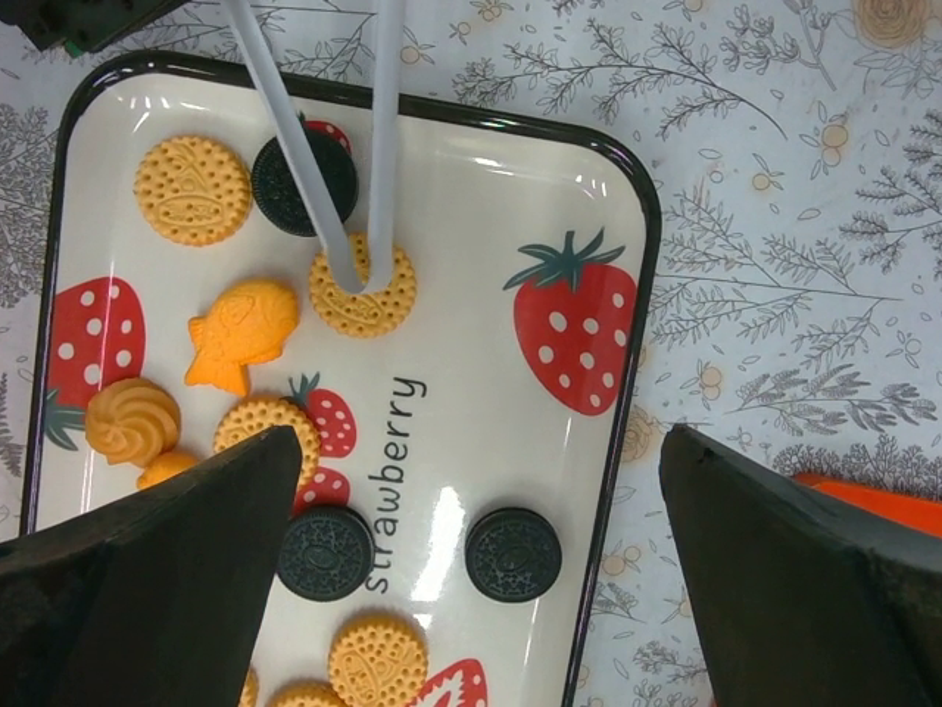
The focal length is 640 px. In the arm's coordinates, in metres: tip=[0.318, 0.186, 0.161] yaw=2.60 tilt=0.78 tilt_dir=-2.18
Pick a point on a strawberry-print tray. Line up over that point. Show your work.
Strawberry-print tray: pixel (480, 398)
Where the gripper would land: (461, 369)
Error right in the picture ≈ 0.009 m
Error up in the picture ≈ -0.015 m
Picture right, in the arm's axes = (cos(yaw), sin(yaw)) = (cos(2.60), sin(2.60)) = (-0.857, 0.516)
Picture up, in the arm's axes = (-sin(yaw), cos(yaw)) = (-0.516, -0.857)
Move = error right * picture right + error up * picture up = 0.009 * (-0.857, 0.516) + (-0.015) * (-0.516, -0.857) = (0.000, 0.017) m
Goal = tip + move = (0.318, 0.186) + (0.000, 0.017) = (0.318, 0.203) m
Distance to move = sqrt(0.000^2 + 0.017^2) = 0.017 m
Lined up before moving (within 0.02 m)? 0.017 < 0.02, so yes
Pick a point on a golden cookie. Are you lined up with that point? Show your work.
Golden cookie: pixel (190, 187)
Where the gripper would land: (461, 369)
Error right in the picture ≈ -0.118 m
Error up in the picture ≈ 0.083 m
Picture right, in the arm's axes = (cos(yaw), sin(yaw)) = (cos(2.60), sin(2.60)) = (-0.857, 0.516)
Picture up, in the arm's axes = (-sin(yaw), cos(yaw)) = (-0.516, -0.857)
Move = error right * picture right + error up * picture up = -0.118 * (-0.857, 0.516) + 0.083 * (-0.516, -0.857) = (0.058, -0.132) m
Goal = tip + move = (0.318, 0.186) + (0.058, -0.132) = (0.376, 0.054) m
Distance to move = sqrt(0.058^2 + (-0.132)^2) = 0.144 m
Lined up (within 0.02 m)? 0.144 >= 0.02, so no
